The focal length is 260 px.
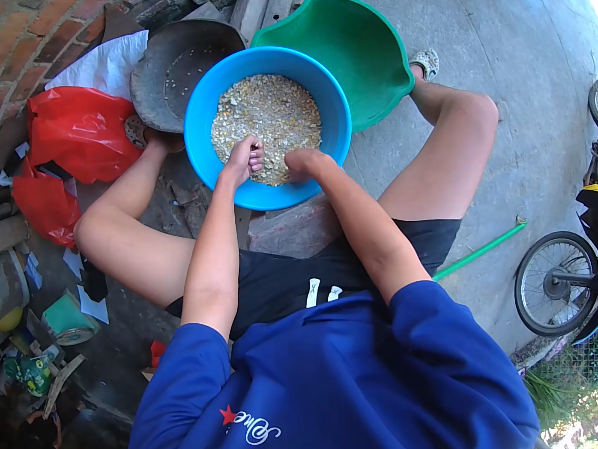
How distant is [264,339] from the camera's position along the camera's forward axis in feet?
1.202

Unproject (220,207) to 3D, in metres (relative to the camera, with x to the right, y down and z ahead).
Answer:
(-0.144, -0.031, 0.468)

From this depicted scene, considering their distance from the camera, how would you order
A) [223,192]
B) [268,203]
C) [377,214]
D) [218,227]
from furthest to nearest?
1. [268,203]
2. [223,192]
3. [218,227]
4. [377,214]

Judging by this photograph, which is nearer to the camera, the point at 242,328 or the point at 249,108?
the point at 242,328

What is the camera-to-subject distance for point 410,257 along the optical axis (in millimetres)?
333

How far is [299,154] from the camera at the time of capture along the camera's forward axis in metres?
0.558

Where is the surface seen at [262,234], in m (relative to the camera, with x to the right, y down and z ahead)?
(-0.076, 0.021, 0.548)

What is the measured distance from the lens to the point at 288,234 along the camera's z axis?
1.774 ft

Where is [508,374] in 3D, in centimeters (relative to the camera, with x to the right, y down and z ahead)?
(19.0, 13.6, 15.1)

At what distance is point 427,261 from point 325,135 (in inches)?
16.73

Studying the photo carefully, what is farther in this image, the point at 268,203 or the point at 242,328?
the point at 268,203

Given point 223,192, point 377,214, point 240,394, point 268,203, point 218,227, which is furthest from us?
point 268,203

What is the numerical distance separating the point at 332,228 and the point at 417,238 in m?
0.185

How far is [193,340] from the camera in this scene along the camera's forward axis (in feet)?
0.886

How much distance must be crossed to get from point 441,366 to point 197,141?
643mm

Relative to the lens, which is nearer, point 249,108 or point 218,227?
point 218,227

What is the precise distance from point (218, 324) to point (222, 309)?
29 millimetres

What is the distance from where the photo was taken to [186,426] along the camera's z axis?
0.186 meters

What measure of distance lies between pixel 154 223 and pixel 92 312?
0.868 meters

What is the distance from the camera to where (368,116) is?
718mm

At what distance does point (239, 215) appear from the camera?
99.9 centimetres

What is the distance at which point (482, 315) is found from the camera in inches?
46.75

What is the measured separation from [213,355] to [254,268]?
0.203 metres
